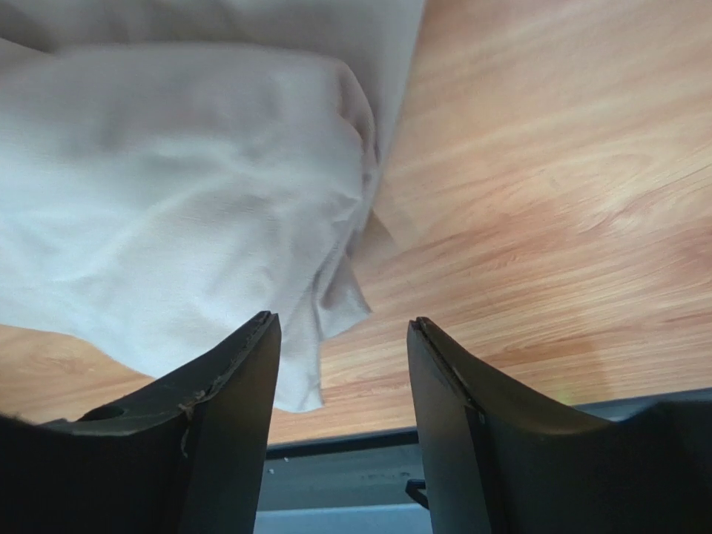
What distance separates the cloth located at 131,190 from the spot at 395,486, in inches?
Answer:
14.2in
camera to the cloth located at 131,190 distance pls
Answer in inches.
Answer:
7.0in
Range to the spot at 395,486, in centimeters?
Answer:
43.0cm
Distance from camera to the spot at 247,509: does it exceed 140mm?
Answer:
no
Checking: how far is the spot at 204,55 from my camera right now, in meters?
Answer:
0.152m
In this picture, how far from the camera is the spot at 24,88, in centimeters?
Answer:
15.4cm
